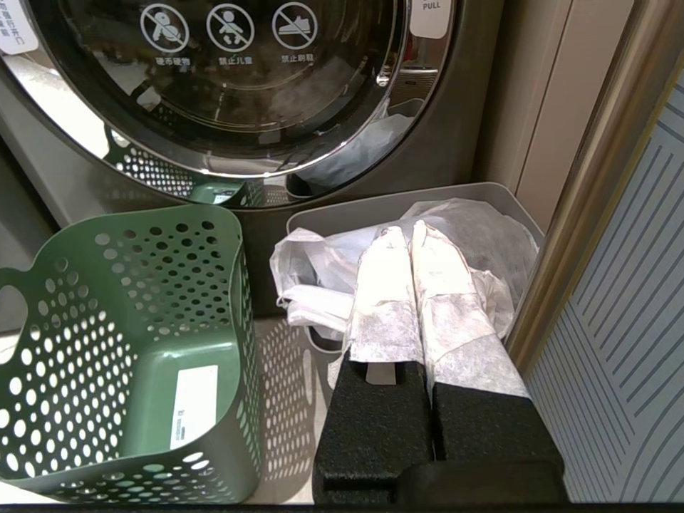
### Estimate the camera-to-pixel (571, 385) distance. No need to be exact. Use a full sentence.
The distance between the lens and pixel (571, 385) is 17 inches.

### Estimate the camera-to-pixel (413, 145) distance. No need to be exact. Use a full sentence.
The distance between the lens and pixel (413, 145) is 26 inches.

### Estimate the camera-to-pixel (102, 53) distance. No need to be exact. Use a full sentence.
The distance between the lens and pixel (102, 53) is 22 inches.

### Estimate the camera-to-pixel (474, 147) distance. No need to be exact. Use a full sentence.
The distance between the lens and pixel (474, 147) is 28 inches.

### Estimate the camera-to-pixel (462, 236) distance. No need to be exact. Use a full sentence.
The distance between the lens and pixel (462, 236) is 24 inches.

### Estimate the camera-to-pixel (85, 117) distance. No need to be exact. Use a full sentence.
The distance between the lens and pixel (85, 117) is 24 inches.

